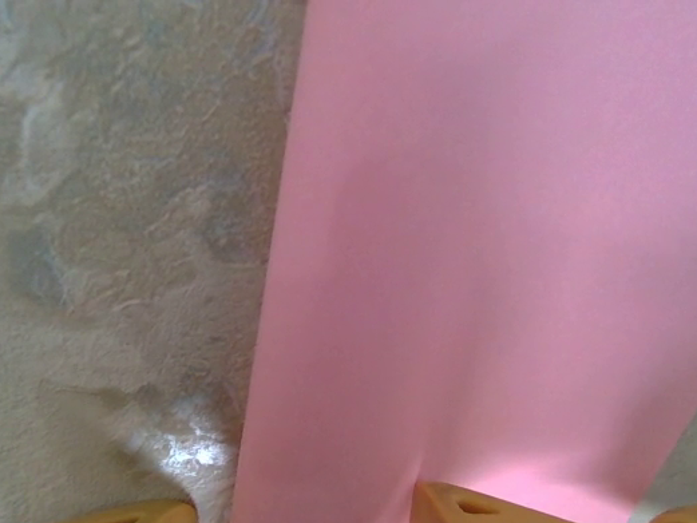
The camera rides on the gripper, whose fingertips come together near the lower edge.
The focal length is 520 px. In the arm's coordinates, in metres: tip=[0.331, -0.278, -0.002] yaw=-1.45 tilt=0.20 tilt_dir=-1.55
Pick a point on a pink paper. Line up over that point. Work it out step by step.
Pink paper: pixel (492, 306)
Where the gripper would land: (290, 507)
Gap right in the picture ≈ 0.032 m
Gap up in the picture ≈ 0.038 m
Picture right, in the arm's axes = (cos(yaw), sin(yaw)) = (cos(-1.45), sin(-1.45)) = (0.121, -0.993)
Picture up, in the arm's axes = (-sin(yaw), cos(yaw)) = (0.993, 0.121)
Move = gap right · picture right + gap up · picture up = 0.032 · (0.121, -0.993) + 0.038 · (0.993, 0.121) = (0.042, -0.027) m
Target = tip + move = (0.331, -0.278) + (0.042, -0.027) = (0.373, -0.305) m
Distance to move = √(0.042² + (-0.027)²) = 0.050 m
Lined up to begin with (within 0.02 m)? 0.050 ≥ 0.02, so no
